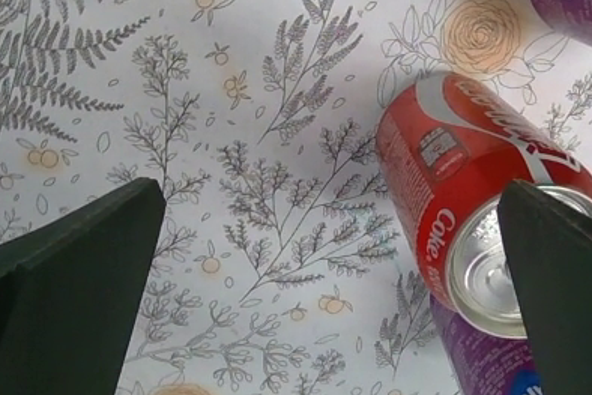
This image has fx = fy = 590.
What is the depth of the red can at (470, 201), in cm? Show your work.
Actual span ≈ 6.3 cm
Edges: (419, 270), (529, 125)
Span in pixels = √((529 − 419)² + (270 − 125)²) = 182 px
Distance from the camera = focal length × actual span ÷ span in pixels = 590 × 6.3 ÷ 182 = 20.4 cm
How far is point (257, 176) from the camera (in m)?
0.28
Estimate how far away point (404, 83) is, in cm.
27.7
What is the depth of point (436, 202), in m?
0.19
